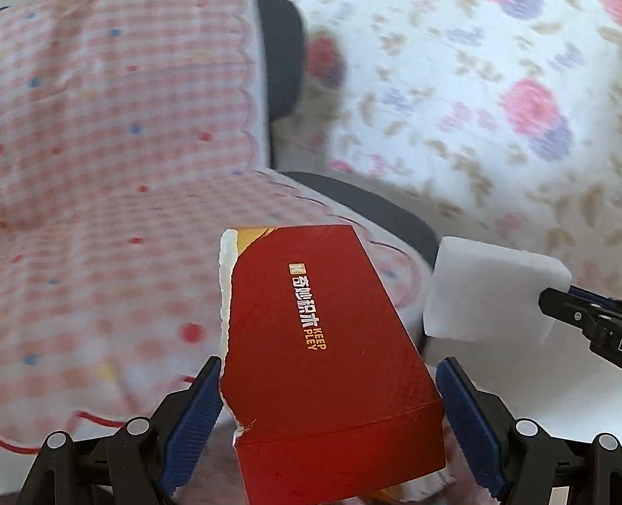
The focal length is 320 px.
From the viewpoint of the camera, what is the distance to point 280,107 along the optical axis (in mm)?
516

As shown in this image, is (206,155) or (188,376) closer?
(188,376)

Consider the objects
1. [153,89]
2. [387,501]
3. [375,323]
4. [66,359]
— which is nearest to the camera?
[375,323]

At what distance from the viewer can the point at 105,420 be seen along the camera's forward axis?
0.141m

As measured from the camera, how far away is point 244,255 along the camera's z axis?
6.36 inches

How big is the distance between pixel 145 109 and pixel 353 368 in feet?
1.495

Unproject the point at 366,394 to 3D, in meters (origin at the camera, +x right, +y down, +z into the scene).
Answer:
(0.019, 0.049, 0.101)

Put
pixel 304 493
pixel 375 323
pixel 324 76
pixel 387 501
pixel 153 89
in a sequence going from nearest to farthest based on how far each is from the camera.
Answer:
1. pixel 304 493
2. pixel 375 323
3. pixel 387 501
4. pixel 153 89
5. pixel 324 76

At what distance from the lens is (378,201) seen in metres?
0.436

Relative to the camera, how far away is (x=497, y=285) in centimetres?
18.1

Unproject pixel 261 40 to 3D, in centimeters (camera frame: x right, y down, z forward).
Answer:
(-8.9, -36.0, 44.8)

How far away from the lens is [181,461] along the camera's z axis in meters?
0.066

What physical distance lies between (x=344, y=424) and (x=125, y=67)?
1.608ft

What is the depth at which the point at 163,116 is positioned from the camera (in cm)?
41.0

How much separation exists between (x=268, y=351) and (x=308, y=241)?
2.86 inches

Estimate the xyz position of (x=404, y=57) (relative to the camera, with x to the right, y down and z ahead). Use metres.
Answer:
(0.184, -0.409, 0.550)

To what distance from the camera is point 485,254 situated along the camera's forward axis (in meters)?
0.180

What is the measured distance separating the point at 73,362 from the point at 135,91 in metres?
0.379

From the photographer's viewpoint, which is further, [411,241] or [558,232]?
[558,232]

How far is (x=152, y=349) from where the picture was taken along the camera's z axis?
0.180 meters

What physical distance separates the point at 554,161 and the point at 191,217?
1.889 ft

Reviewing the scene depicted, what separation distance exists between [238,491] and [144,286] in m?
0.217

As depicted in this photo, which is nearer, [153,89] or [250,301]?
[250,301]
